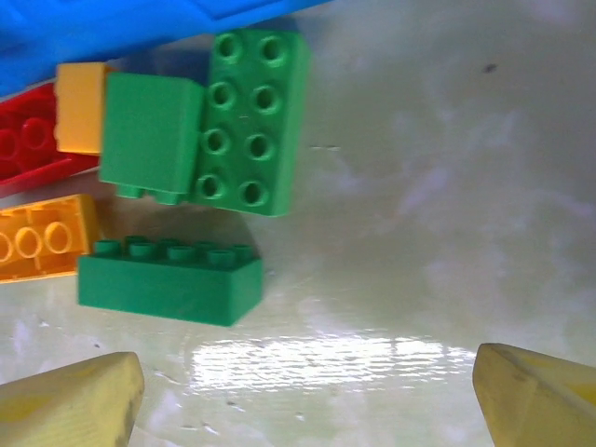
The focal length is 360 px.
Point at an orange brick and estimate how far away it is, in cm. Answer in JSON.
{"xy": [44, 235], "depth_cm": 15.3}
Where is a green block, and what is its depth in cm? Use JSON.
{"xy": [201, 283], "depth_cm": 12.4}
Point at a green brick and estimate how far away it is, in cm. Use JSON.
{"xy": [152, 123], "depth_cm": 12.3}
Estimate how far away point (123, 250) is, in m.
0.142
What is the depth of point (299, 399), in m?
0.153
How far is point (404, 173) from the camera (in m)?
0.135
